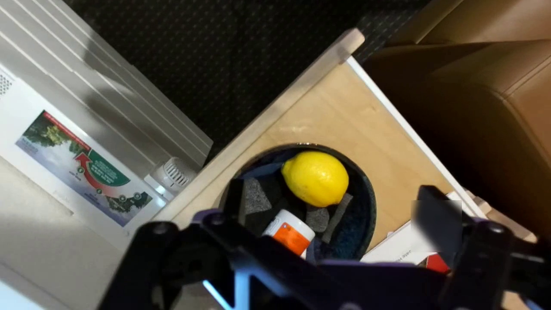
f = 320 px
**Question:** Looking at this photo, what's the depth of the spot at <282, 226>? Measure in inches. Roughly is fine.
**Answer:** About 15 in from the camera.

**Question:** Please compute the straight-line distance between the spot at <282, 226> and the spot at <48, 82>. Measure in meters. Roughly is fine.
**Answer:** Just about 0.43 m.

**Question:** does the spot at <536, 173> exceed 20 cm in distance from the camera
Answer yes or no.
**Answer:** yes

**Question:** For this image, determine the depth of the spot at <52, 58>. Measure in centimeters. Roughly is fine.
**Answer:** I'd estimate 56 cm.

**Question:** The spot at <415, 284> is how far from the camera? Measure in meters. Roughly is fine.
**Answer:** It's about 0.09 m away.

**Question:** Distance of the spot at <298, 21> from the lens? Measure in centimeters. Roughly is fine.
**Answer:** That's 103 cm.

